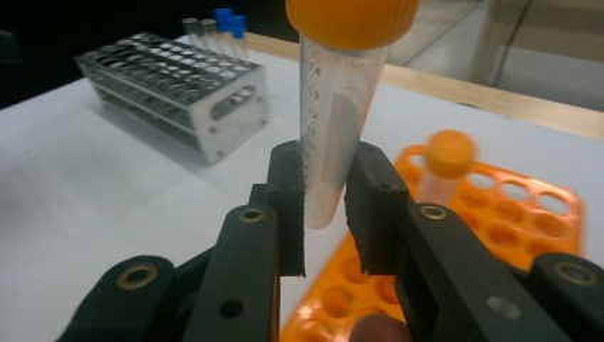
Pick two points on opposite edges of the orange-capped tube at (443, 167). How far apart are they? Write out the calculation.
Real size ≈ 1.7 cm
Endpoints: (426, 164), (466, 172)
Size in pixels = √((466 − 426)² + (172 − 164)²) = 41 px
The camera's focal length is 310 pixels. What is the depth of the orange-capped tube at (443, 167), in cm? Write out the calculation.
Depth = focal length × real size ÷ size in pixels = 310 × 1.7 ÷ 41 = 12.9 cm
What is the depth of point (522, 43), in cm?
125.5
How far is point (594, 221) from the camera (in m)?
0.248
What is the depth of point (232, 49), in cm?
33.4
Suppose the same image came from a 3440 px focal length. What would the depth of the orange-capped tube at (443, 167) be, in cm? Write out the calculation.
Depth = focal length × real size ÷ size in pixels = 3440 × 1.7 ÷ 41 = 142.6 cm
